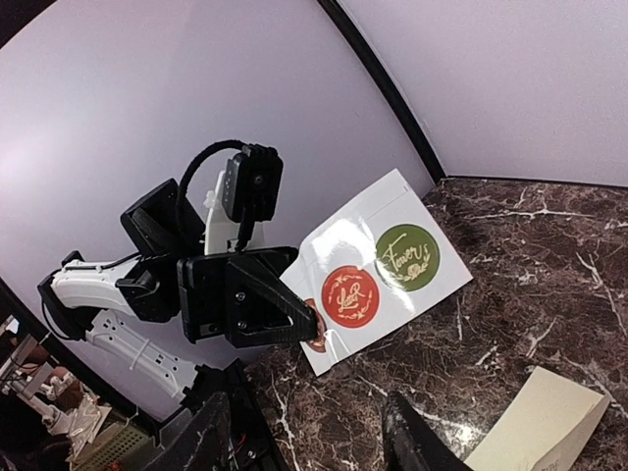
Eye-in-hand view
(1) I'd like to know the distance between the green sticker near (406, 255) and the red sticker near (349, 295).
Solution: 3.6cm
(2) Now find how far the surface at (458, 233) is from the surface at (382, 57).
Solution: 47.9cm
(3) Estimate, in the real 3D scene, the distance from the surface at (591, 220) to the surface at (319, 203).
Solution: 57.3cm
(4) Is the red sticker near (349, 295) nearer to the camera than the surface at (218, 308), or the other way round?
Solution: The red sticker near (349, 295)
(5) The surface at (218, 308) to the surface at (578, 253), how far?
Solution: 50.8cm
